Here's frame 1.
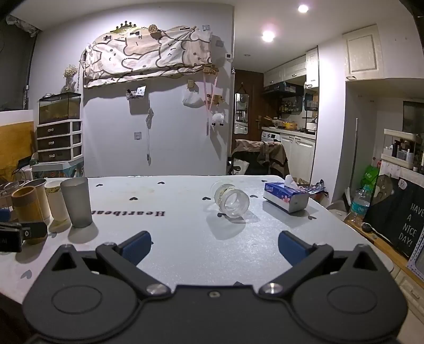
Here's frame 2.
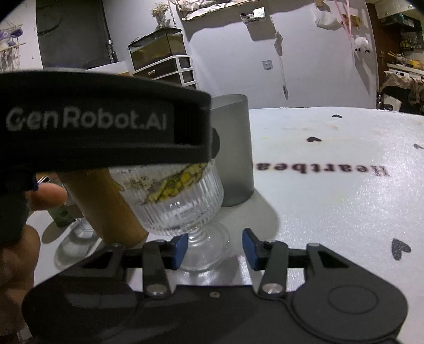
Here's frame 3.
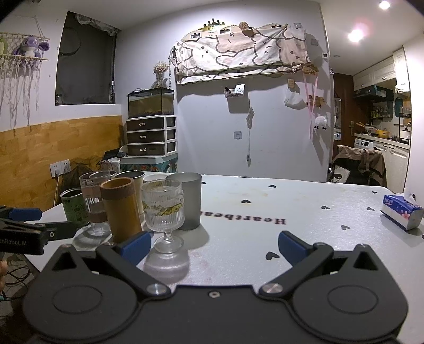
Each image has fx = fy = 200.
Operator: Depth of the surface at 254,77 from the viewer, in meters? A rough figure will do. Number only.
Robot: 1.2
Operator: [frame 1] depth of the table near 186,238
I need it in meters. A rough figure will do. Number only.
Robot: 0.4
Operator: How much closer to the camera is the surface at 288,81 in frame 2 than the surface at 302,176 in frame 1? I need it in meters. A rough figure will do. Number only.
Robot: 1.3
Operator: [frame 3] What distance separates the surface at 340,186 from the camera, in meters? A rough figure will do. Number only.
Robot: 0.7
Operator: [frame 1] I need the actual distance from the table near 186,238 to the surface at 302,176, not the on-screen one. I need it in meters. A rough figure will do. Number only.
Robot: 2.2
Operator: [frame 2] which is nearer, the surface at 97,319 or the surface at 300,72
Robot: surface at 97,319
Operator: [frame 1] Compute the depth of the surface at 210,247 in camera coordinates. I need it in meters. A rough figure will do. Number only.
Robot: 0.4
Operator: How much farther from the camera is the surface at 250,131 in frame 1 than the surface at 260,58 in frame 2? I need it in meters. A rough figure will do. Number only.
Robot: 2.6
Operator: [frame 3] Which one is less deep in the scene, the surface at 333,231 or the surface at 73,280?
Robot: surface at 73,280
